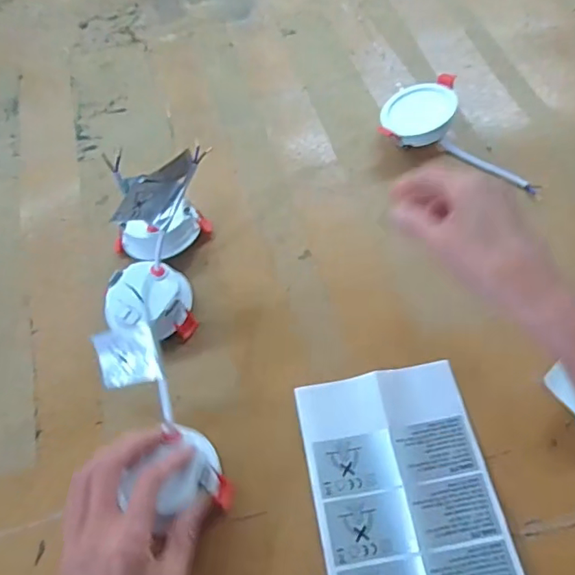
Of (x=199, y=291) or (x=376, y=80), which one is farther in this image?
(x=376, y=80)

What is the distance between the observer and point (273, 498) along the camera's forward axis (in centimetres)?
37.9

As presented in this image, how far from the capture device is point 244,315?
0.45 meters

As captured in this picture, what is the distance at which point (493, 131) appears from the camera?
52.0 centimetres

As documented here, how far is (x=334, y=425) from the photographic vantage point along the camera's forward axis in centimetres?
39.7

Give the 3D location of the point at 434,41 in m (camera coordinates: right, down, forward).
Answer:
(0.171, -0.287, 0.585)

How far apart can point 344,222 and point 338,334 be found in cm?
11.1

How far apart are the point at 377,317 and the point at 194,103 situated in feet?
1.03

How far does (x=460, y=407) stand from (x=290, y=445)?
0.440 feet

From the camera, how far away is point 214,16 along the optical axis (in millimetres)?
617

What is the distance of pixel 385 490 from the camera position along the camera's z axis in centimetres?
37.6

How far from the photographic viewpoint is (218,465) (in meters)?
0.38

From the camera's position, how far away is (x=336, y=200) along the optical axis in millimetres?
495

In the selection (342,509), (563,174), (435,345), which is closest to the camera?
(342,509)

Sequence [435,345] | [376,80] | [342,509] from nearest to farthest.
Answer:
1. [342,509]
2. [435,345]
3. [376,80]

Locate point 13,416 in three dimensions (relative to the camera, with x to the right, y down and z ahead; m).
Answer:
(-0.218, 0.102, 0.410)

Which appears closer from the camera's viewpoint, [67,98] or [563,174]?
[563,174]

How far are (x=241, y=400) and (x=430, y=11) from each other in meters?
0.52

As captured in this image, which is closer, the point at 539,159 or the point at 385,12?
the point at 539,159

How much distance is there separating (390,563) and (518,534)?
0.09 m

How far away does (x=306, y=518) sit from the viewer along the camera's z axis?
369 millimetres

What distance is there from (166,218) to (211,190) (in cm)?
10.4

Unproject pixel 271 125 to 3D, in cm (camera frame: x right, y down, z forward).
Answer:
(-1.7, -17.3, 53.8)
